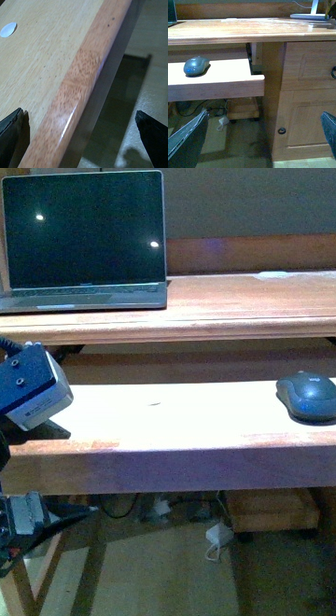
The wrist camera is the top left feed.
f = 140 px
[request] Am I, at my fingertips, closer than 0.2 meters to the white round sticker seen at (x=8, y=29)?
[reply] yep
